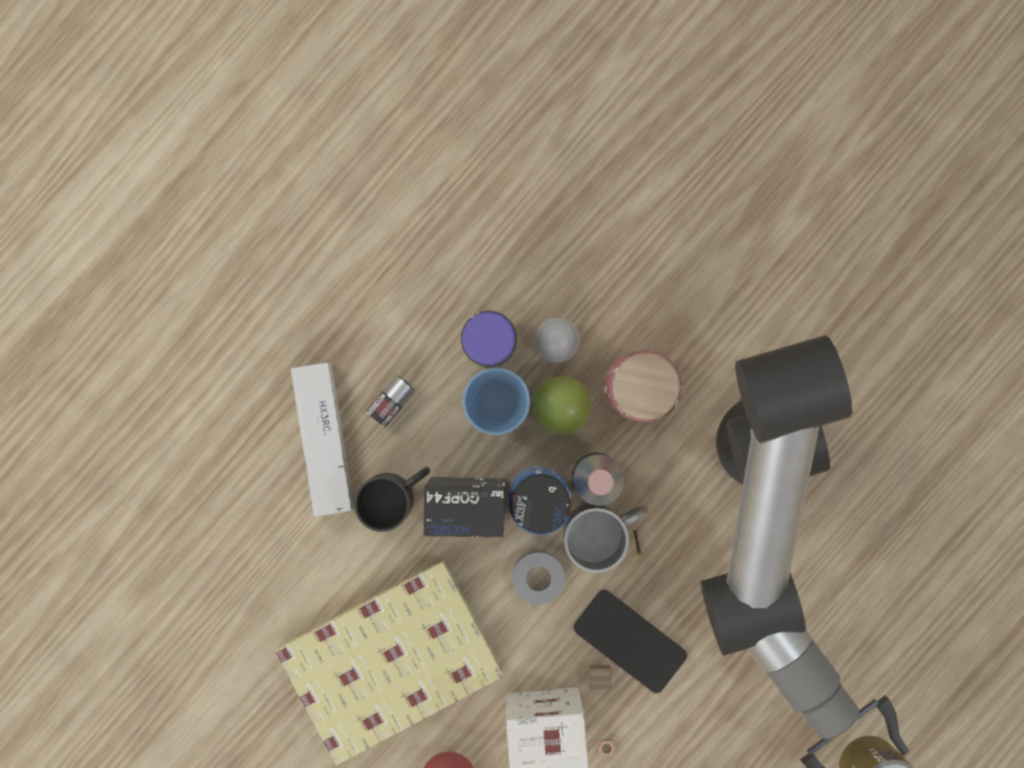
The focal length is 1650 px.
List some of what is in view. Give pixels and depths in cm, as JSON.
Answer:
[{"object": "bottle", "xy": [597, 478], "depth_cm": 197.6}, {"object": "jar", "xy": [643, 386], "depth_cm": 197.5}]

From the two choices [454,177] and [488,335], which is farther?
[454,177]

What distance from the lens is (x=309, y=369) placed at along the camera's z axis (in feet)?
6.80

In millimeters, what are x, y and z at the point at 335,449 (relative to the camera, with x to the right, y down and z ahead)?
(-222, 82, 2074)

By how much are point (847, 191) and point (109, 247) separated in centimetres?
94.9

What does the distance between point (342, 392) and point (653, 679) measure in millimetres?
541

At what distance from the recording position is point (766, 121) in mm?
2112

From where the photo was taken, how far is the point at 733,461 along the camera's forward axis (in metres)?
2.08

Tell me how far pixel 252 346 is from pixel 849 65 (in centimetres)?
84.6

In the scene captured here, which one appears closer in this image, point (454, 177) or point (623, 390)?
point (623, 390)

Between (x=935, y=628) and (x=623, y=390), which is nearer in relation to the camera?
(x=623, y=390)

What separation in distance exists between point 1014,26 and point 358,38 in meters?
0.84

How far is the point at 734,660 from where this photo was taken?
211.4cm

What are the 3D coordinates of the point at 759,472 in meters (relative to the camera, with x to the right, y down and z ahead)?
(0.270, 0.097, 1.799)

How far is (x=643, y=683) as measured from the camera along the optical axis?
82.90 inches

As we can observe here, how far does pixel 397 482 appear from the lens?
2025mm

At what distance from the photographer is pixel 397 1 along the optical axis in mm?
2112

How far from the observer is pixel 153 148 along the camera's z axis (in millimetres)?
2112
